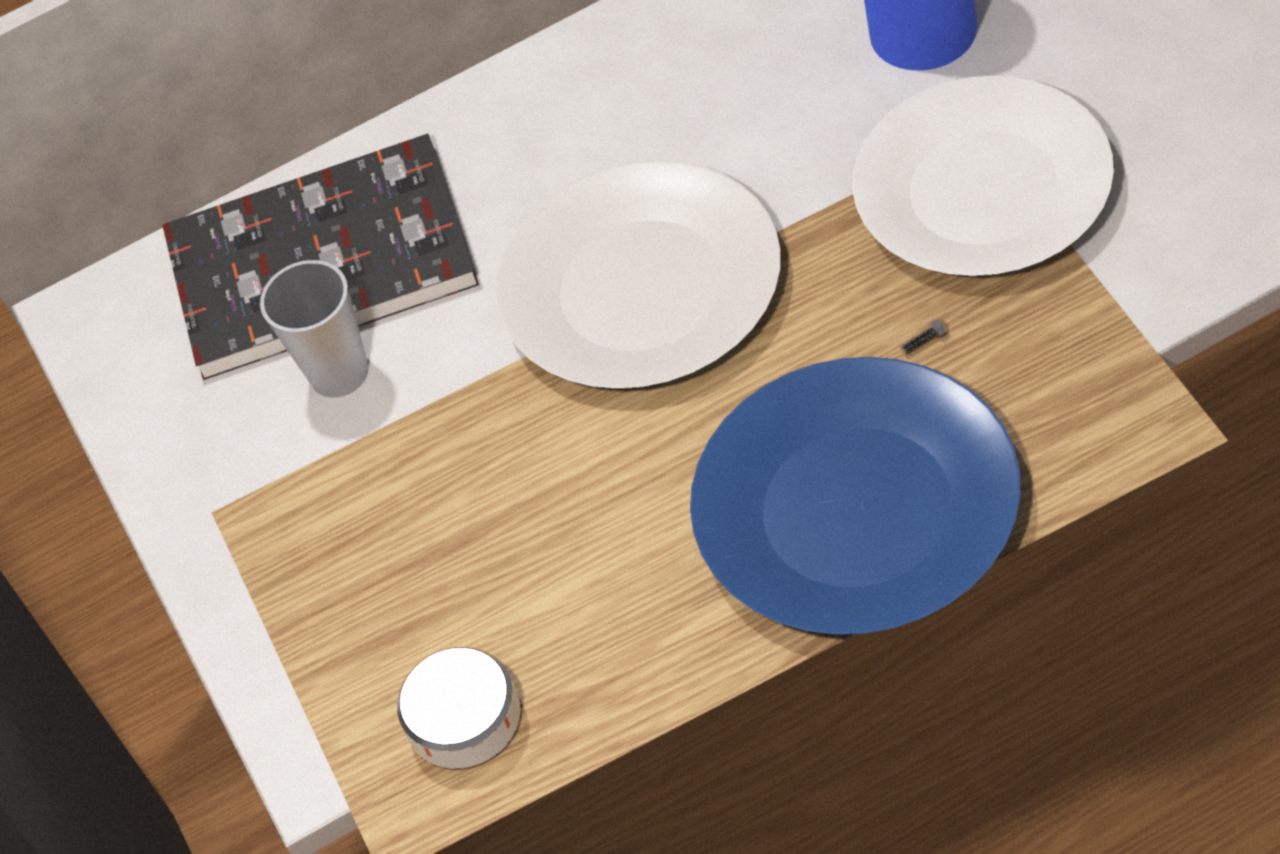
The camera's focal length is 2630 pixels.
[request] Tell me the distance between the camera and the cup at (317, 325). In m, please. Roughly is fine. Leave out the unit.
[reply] 2.0
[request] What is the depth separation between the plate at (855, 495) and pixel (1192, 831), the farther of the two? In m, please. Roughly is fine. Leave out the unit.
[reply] 0.7
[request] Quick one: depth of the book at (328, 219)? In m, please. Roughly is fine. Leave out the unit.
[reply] 2.2
